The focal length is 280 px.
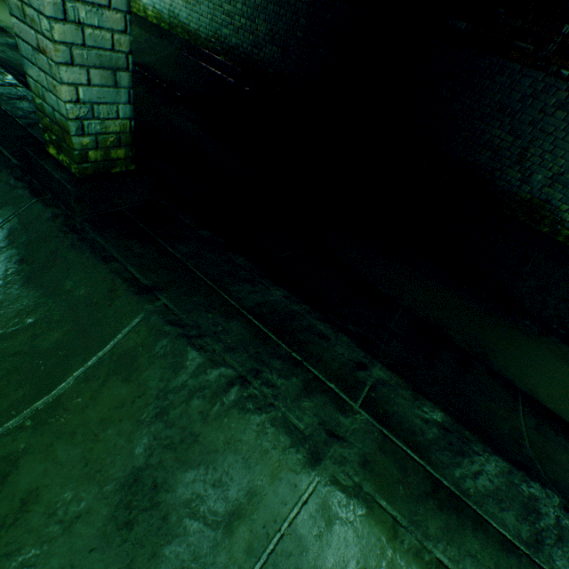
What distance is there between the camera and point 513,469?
1645 millimetres

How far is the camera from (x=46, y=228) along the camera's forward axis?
6.23 feet

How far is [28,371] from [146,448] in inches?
30.3

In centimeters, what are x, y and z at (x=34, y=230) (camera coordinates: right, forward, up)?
(-167, 190, 36)

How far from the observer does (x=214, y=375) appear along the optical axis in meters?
1.51

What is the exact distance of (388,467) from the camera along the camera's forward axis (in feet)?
4.72

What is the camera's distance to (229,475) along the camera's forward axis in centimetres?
134

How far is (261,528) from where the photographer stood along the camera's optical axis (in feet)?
4.12

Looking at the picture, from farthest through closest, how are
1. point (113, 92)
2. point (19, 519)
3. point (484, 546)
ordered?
point (113, 92) > point (484, 546) > point (19, 519)

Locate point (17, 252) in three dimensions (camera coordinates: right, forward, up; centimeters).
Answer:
(-173, 184, 21)

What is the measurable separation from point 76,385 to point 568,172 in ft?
20.1

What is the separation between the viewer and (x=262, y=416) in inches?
56.2

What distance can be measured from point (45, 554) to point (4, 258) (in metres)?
1.64

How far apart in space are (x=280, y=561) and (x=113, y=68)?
2709 mm

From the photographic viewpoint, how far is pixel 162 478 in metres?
1.32

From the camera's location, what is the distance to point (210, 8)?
19.9 feet

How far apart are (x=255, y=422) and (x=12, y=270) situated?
5.82 ft

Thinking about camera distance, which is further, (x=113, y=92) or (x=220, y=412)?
(x=113, y=92)

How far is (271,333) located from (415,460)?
103cm

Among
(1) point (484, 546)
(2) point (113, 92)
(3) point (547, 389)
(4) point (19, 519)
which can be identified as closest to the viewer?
(4) point (19, 519)

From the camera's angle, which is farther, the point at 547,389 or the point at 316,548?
the point at 547,389

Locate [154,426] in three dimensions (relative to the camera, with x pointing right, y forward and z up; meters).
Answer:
(-0.65, 1.42, -0.71)

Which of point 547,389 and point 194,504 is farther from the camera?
point 547,389
